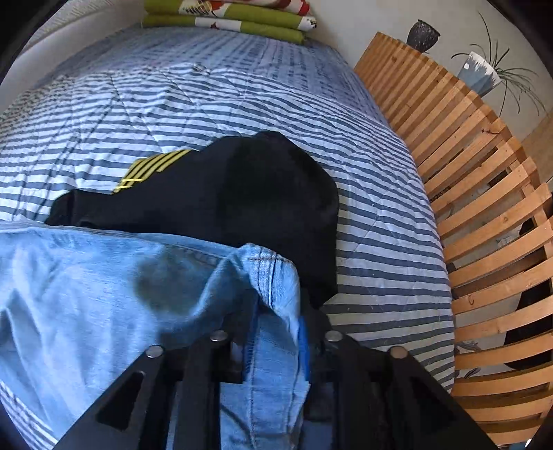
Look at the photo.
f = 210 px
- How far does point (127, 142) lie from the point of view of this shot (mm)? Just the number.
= 204
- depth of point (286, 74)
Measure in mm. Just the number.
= 437
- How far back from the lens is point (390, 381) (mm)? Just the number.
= 51
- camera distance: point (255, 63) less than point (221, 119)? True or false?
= False
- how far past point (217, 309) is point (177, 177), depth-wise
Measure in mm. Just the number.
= 27
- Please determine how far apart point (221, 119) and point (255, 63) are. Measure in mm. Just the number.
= 347
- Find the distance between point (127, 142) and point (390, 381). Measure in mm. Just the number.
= 327
